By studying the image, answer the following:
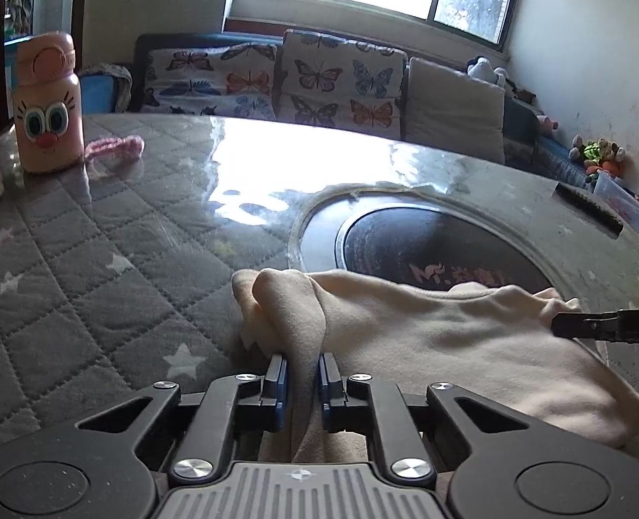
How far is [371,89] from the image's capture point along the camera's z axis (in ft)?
5.386

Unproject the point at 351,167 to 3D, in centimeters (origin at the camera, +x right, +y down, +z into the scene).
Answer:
(4.0, -11.3, 45.2)

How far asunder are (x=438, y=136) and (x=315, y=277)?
177.5 cm

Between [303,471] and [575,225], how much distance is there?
2.003 feet

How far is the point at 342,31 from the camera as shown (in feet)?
7.161

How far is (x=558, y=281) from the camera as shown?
13.49 inches

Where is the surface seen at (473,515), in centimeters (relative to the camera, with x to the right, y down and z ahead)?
(2.5, 4.0, 4.6)

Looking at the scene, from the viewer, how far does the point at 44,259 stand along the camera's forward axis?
8.72 inches

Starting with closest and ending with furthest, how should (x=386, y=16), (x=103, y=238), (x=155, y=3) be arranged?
(x=103, y=238), (x=155, y=3), (x=386, y=16)

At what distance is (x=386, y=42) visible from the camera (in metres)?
2.257

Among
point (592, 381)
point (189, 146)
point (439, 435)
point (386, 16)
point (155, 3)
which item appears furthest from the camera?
point (386, 16)

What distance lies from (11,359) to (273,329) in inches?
6.14

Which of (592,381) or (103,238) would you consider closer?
(592,381)

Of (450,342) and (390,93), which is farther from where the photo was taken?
(390,93)

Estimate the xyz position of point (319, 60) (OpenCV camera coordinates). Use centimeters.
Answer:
(0.9, -91.8, 155.8)

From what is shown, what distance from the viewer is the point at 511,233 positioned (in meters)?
0.408

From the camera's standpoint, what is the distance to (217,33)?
5.182ft

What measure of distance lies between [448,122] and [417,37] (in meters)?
1.008

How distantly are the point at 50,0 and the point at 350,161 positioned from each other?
4.108 meters

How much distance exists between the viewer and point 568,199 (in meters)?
0.598

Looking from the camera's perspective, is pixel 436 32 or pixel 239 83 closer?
pixel 239 83

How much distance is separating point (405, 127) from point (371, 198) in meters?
1.545

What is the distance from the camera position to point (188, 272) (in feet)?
0.801
